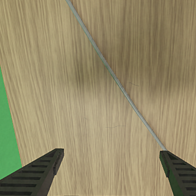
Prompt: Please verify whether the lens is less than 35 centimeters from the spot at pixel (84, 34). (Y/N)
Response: Y

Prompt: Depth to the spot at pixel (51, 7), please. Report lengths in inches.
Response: 5.9 inches

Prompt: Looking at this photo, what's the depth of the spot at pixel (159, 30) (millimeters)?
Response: 145 millimeters

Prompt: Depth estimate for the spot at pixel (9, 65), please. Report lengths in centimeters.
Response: 17.2 centimeters

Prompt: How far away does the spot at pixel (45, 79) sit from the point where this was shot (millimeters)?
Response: 174 millimeters

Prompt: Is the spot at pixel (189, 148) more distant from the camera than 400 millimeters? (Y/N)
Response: N

